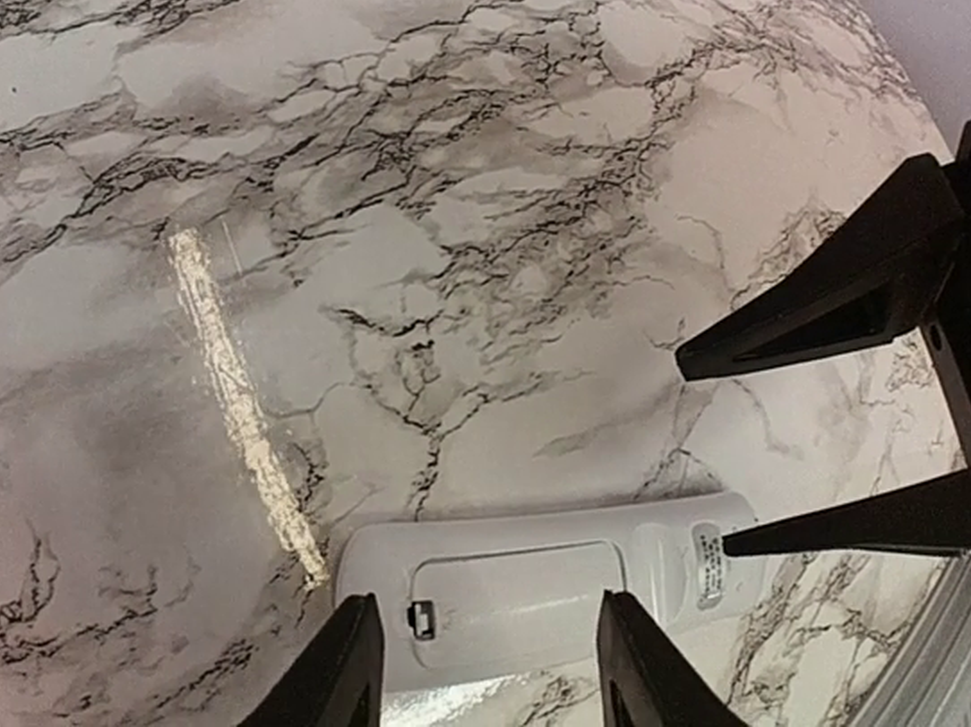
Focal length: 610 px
Would a line sliding down from the top of the photo reach the thin white strip located at (228, 373) before the sticker located at (706, 534)?

yes

What sign is the thin white strip located at (228, 373)'s horizontal offset from centre if rightward counts as positive, positive or negative?

negative

If you reflected this image in a mirror held along its side edge, would the reflection show the sticker located at (706, 534) to the left or right of the thin white strip located at (228, 373)?

left

To push the sticker located at (706, 534) toward the gripper, which side of it should your hand go on, right or left, as seen from the camera?

right

Which is nearer to bumping into the bottom border of the picture: the sticker located at (706, 534) or the thin white strip located at (228, 373)?

the sticker

